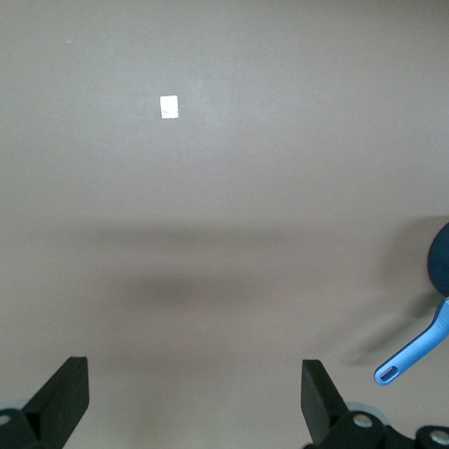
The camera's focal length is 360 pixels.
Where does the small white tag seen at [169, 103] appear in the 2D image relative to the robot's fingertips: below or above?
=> above
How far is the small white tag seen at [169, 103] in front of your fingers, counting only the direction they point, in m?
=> 0.377 m
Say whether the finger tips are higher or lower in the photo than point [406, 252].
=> lower
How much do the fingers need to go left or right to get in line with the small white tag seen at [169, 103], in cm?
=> left: 6.1 cm
